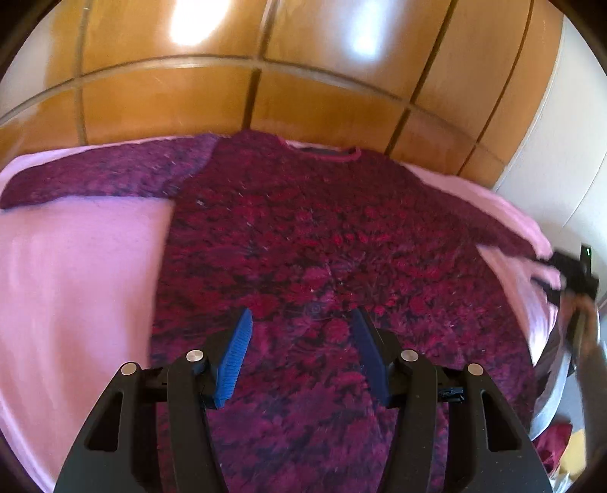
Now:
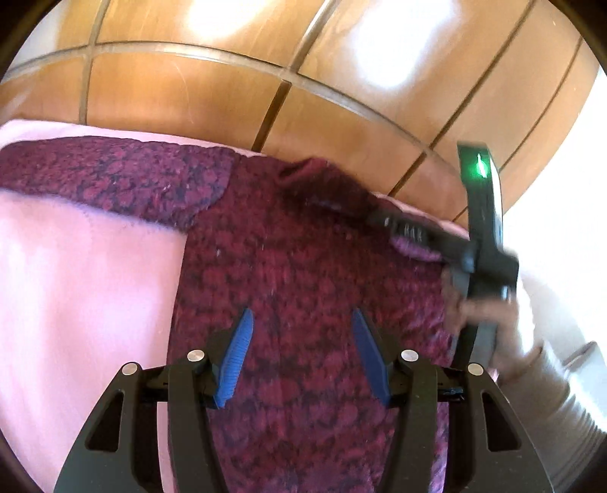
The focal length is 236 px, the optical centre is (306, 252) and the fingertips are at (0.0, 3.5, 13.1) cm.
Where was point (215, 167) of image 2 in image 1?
[198, 146]
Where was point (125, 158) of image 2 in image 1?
[122, 155]
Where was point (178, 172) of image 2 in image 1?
[167, 156]
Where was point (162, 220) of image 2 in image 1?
[154, 192]
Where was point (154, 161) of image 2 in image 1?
[146, 153]
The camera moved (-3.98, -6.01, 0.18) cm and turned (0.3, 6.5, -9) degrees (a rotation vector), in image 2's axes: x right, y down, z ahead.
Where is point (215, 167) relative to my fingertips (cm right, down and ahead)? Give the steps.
In image 1: (198, 146)
Lens distortion: too large to triangulate
Depth by eye ≈ 24.9 cm
Right of the camera ≈ -10.6 cm
Down from the camera ≈ -10.0 cm
Offset = (right, down, depth) − fingertips = (-10.6, -10.0, 24.9) − (0.0, 3.5, 13.1) = (-10.6, -13.5, 11.8) cm
Between the fingers? no
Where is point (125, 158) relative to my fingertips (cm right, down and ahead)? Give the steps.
In image 1: (122, 155)
Lens distortion: too large to triangulate
Depth by eye ≈ 19.3 cm
Right of the camera ≈ -20.6 cm
Down from the camera ≈ -10.7 cm
Offset = (right, down, depth) − fingertips = (-20.6, -10.7, 19.3) − (0.0, 3.5, 13.1) = (-20.6, -14.2, 6.2) cm
Between the fingers? no
